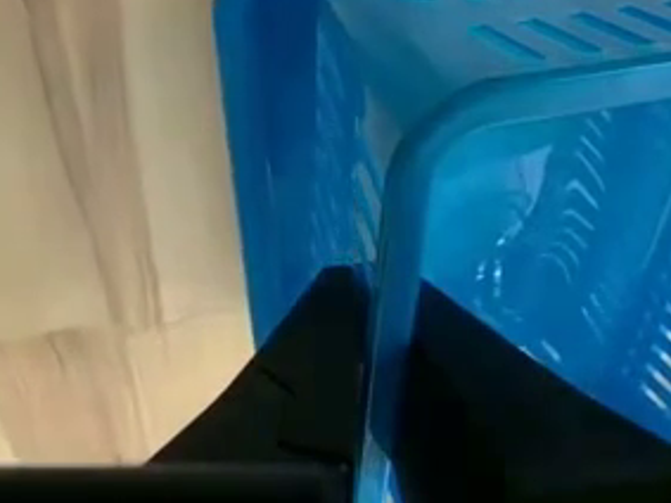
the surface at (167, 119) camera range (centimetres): 21.3
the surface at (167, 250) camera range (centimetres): 24.1
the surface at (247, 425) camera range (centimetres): 6.5
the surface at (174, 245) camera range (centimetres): 24.1
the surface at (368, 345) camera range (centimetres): 8.8
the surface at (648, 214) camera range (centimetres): 19.5
